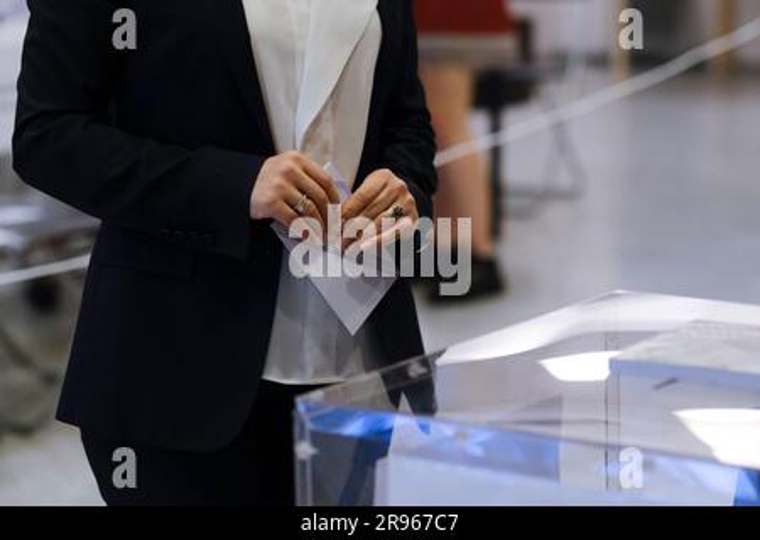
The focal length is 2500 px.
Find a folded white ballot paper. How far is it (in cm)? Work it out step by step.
Pixel: (343, 286)
Edges: (325, 166), (362, 324)
Span in the image = sqrt((362 - 325)^2 + (324 - 166)^2) = 162 px
True span: about 20.7 cm
Distance from the camera = focal length * true span / span in the image = 2500 * 20.7 / 162 = 319.4 cm
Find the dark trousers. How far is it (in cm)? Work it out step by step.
Pixel: (208, 471)
Edges: (98, 485), (293, 446)
Span in the image = sqrt((293 - 98)^2 + (485 - 446)^2) = 199 px
True span: about 25.2 cm
Distance from the camera = focal length * true span / span in the image = 2500 * 25.2 / 199 = 316.6 cm
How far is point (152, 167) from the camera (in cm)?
302.9
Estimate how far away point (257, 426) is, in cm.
316.0
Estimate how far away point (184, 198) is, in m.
3.037
